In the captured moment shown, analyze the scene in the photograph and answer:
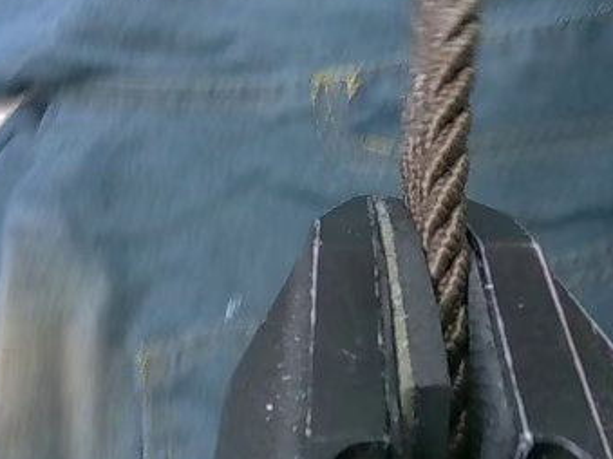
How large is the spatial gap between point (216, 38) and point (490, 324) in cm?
19.5

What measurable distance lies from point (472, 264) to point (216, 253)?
14.7 cm

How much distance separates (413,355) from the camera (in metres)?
0.063

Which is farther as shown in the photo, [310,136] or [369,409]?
[310,136]

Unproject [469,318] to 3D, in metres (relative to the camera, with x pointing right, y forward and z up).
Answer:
(0.016, 0.070, -0.009)

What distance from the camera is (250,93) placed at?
0.743ft

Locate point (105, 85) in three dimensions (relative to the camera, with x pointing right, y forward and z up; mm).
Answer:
(-69, 251, 50)

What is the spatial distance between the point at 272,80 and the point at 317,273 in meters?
0.163

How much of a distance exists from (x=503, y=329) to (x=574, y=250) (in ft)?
0.392

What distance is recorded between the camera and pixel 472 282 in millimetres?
72

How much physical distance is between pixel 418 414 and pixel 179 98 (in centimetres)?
19.2

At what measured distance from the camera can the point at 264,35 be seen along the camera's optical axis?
233mm

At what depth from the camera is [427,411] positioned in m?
0.061

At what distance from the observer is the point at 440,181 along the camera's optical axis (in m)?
0.078

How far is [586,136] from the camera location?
0.576 feet

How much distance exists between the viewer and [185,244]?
0.715ft

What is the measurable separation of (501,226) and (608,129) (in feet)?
0.375

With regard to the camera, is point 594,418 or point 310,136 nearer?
point 594,418

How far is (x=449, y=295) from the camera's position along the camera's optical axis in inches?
2.78

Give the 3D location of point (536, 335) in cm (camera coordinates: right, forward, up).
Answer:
(2.1, 6.4, -1.0)
